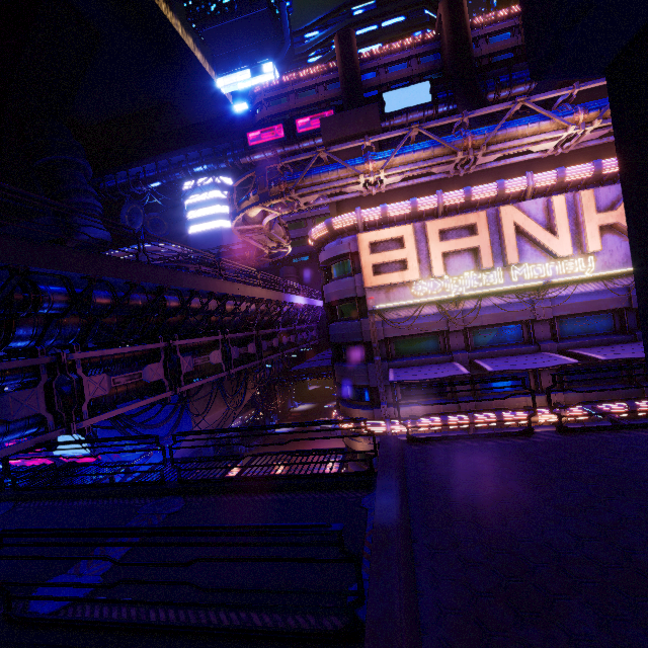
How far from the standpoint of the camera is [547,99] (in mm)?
22078

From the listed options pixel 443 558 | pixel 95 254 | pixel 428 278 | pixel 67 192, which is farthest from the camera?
pixel 67 192

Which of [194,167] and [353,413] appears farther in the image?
[194,167]

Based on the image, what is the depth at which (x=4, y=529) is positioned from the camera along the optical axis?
172 inches

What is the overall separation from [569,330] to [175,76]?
80936 mm

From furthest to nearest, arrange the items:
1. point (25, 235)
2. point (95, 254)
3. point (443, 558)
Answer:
point (25, 235) → point (95, 254) → point (443, 558)

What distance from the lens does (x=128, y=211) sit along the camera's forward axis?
48.4 metres

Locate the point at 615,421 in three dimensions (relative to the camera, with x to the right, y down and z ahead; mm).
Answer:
(7637, 2563, 8500)

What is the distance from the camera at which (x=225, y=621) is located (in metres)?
4.12

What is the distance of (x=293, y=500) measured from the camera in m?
6.77

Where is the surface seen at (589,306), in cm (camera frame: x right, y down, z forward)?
(1564, -104, 1906)

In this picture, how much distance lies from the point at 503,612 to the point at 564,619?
0.49 meters

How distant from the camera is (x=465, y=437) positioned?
7074 mm

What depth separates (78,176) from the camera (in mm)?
48812

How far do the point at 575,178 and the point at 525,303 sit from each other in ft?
24.6

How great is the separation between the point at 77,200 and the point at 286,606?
59.4m

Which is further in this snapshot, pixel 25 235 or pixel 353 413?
pixel 25 235

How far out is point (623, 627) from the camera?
277cm

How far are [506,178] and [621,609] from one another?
84.2ft

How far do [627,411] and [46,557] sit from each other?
33.0 feet

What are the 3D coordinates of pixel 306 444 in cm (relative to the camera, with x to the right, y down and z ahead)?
(-245, 1673, 4481)

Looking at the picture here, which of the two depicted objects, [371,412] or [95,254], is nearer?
[95,254]

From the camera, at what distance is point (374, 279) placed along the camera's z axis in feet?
64.9
